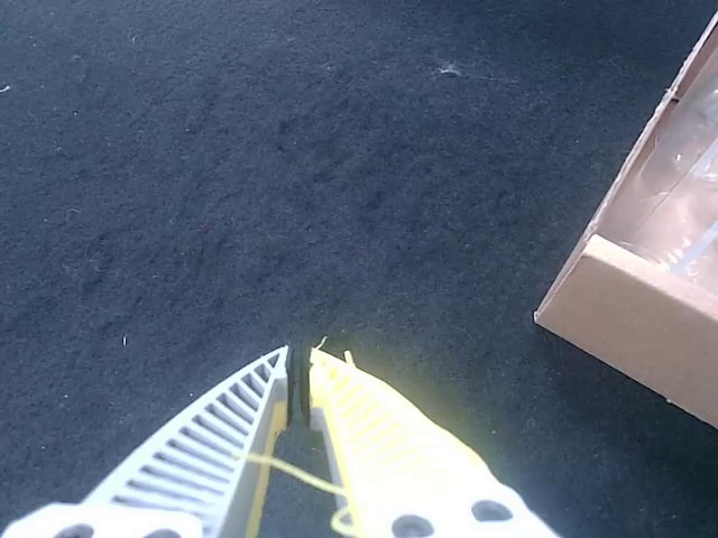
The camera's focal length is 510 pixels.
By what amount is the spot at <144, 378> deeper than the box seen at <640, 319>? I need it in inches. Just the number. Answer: 1.4
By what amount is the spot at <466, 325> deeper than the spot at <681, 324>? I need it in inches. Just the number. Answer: 2.0
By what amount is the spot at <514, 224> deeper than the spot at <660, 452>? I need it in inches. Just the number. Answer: 1.8
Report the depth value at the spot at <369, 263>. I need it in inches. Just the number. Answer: 8.7
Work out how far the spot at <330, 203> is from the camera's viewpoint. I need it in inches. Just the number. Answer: 9.3
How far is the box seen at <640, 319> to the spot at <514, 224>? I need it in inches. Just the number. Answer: 2.9
